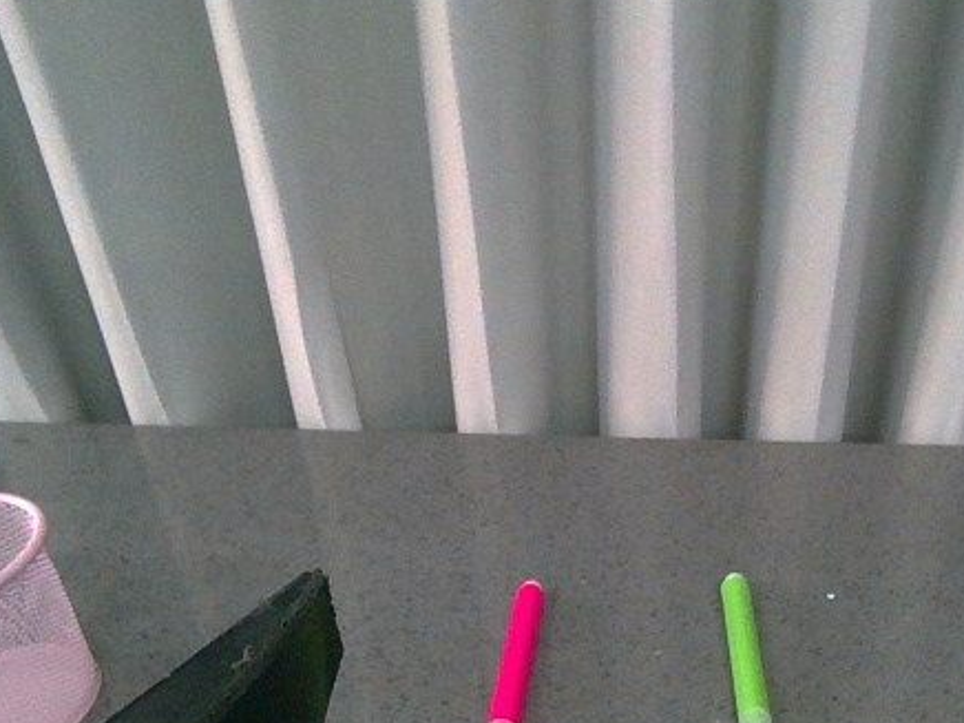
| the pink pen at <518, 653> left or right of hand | Left. |
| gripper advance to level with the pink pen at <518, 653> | 9.8 inches. |
